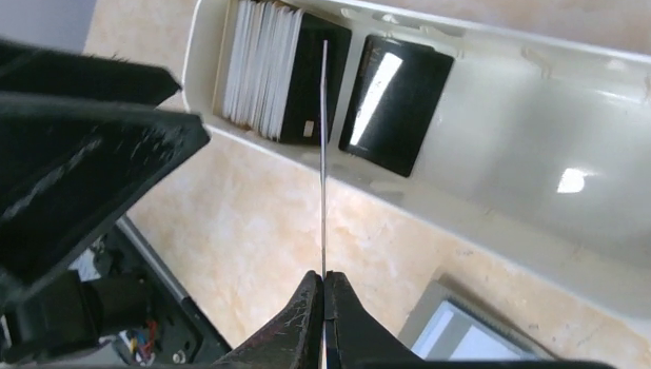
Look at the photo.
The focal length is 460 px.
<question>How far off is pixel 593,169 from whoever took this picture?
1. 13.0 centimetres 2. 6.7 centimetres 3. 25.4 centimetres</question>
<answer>3. 25.4 centimetres</answer>
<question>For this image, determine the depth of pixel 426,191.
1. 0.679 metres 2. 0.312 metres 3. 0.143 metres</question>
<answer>2. 0.312 metres</answer>
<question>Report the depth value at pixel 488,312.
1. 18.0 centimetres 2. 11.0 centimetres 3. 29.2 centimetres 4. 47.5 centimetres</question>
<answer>3. 29.2 centimetres</answer>
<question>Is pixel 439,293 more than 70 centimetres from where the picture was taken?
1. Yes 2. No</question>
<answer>2. No</answer>
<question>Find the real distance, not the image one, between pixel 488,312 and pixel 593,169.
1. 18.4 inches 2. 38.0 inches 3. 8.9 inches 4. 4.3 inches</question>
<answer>4. 4.3 inches</answer>
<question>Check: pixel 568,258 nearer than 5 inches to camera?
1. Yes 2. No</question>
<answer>2. No</answer>
